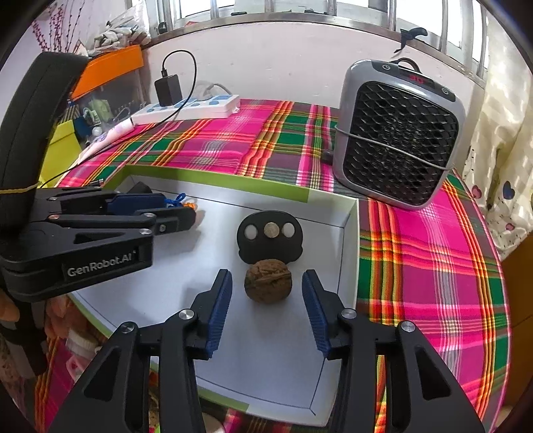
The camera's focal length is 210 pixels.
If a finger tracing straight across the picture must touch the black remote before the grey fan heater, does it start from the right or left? left
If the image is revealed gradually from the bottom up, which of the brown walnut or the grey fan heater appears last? the grey fan heater
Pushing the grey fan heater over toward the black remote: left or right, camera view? left
